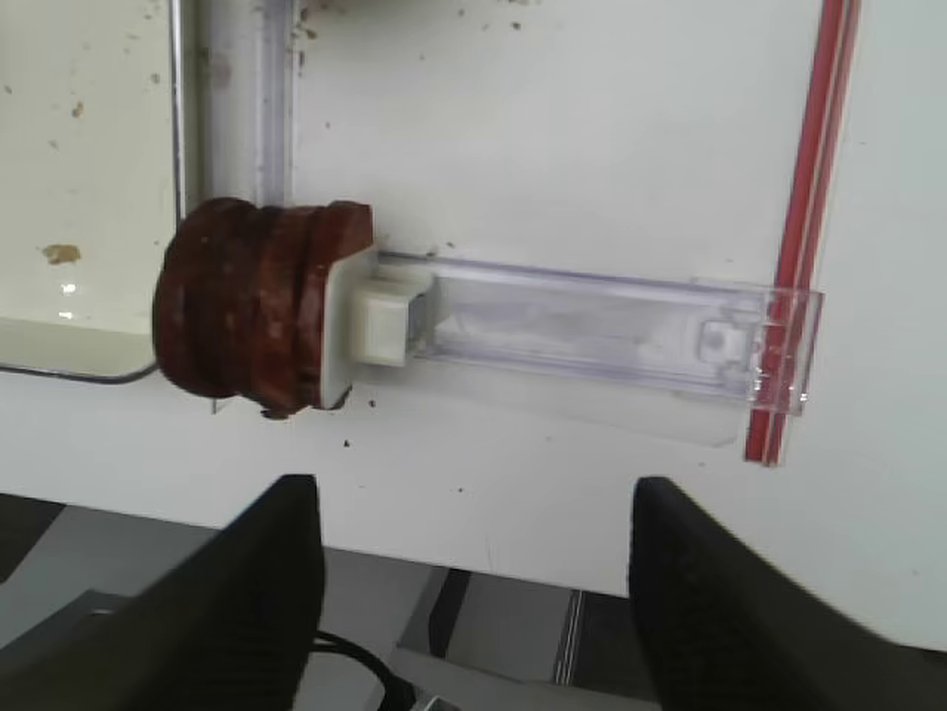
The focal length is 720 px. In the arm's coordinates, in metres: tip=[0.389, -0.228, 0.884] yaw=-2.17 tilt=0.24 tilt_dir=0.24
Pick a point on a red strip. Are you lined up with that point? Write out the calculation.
Red strip: pixel (796, 228)
Going straight down, the gripper lands at: (539, 353)
Offset right in the image ≈ 0.076 m
Offset up in the image ≈ 0.042 m
Image right, in the arm's axes = (cos(yaw), sin(yaw)) = (cos(-2.17), sin(-2.17)) = (-0.564, -0.826)
Image up, in the arm's axes = (-sin(yaw), cos(yaw)) = (0.826, -0.564)
Move = offset right × image right + offset up × image up = 0.076 × (-0.564, -0.826) + 0.042 × (0.826, -0.564) = (-0.008, -0.086) m
Target = tip + move = (0.389, -0.228) + (-0.008, -0.086) = (0.381, -0.314) m
Distance to move = √((-0.008)² + (-0.086)²) = 0.086 m
Lined up (within 0.02 m)? 0.086 ≥ 0.02, so no
